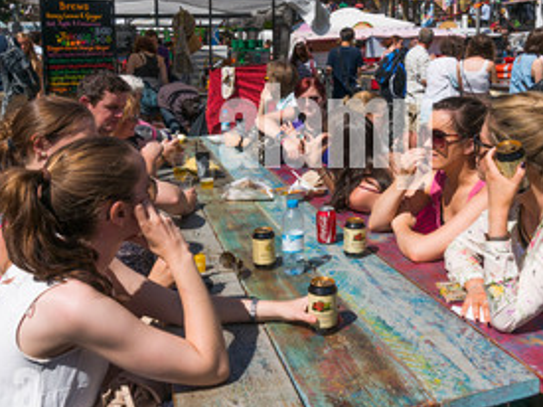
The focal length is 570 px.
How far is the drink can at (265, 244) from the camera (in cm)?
238.9
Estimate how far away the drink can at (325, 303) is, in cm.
180.0
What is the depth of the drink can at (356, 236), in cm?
249.6
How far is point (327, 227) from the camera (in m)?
2.666
